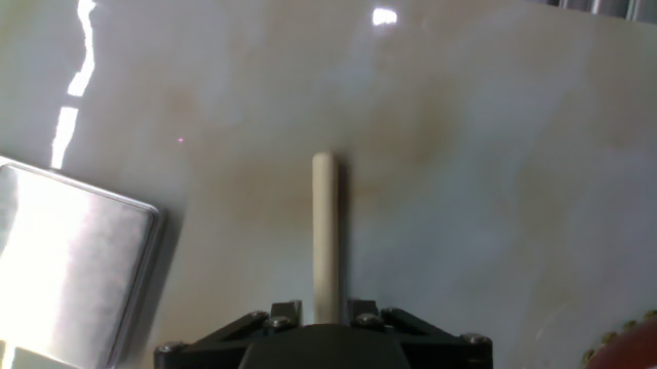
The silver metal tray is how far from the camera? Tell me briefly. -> Estimated at 27.3 cm.
